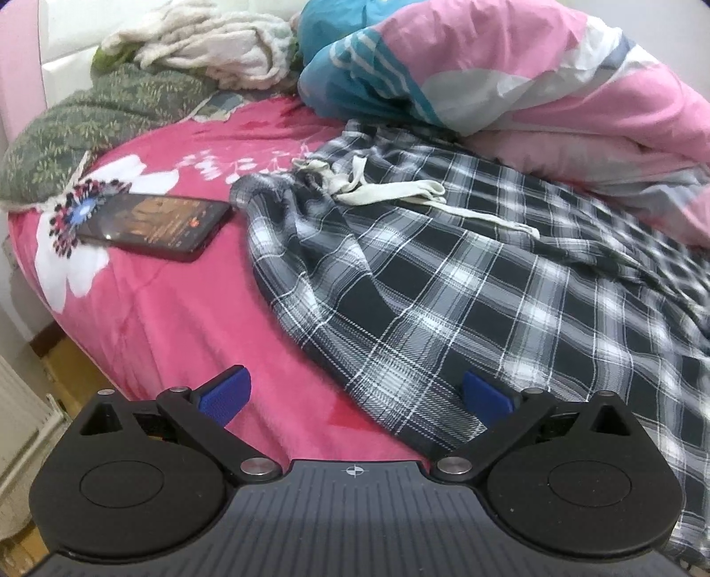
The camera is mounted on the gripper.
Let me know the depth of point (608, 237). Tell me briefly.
The picture puts point (608, 237) at a depth of 27.8 cm.
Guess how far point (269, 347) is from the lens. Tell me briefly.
In camera coordinates, point (269, 347) has a depth of 17.4 cm.
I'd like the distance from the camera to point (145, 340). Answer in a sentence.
The distance from the camera to point (145, 340) comes out to 18.9 cm.
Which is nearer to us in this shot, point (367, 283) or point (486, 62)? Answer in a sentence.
Looking at point (367, 283) and point (486, 62), what sits nearer the lens is point (367, 283).
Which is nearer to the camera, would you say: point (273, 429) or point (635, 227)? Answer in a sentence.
Of point (273, 429) and point (635, 227), nearest the camera position is point (273, 429).
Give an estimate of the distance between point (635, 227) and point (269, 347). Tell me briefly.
Point (635, 227) and point (269, 347) sit about 50.6 cm from each other.
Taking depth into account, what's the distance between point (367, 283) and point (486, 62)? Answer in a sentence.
A straight line from point (367, 283) to point (486, 62) would be 35.0 cm long.
